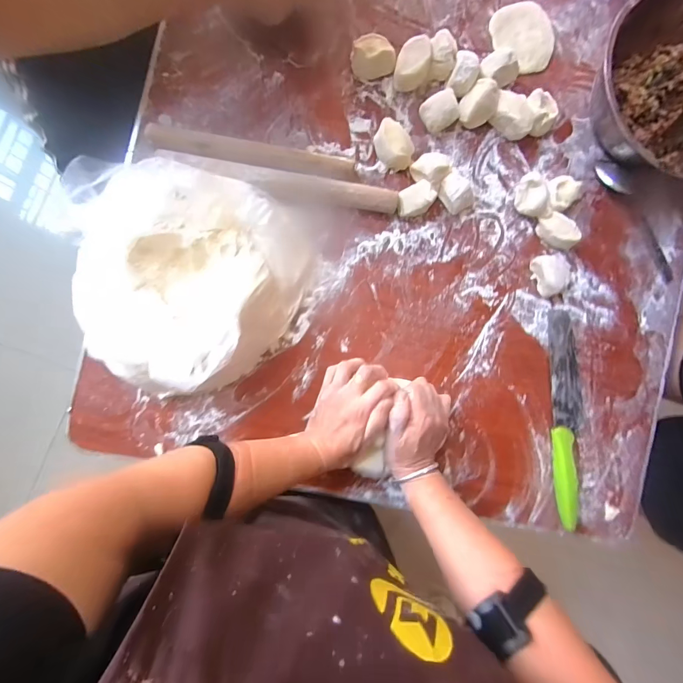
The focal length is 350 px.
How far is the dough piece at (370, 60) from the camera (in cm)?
43.6
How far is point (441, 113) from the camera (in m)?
0.432
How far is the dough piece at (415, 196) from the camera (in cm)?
43.9
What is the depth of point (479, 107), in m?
0.436
